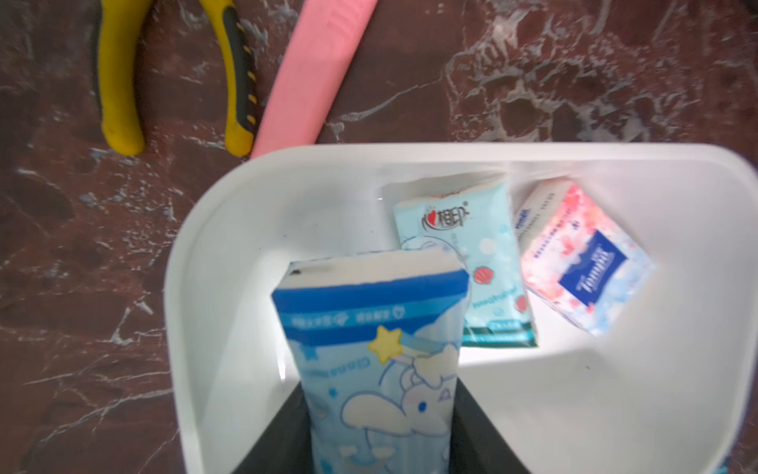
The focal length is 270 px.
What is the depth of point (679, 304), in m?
0.14
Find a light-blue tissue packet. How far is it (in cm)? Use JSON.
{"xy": [369, 312], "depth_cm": 6.5}
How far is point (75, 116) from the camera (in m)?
0.13
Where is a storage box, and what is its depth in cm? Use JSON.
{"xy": [180, 266], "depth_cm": 8.4}
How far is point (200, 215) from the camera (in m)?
0.08
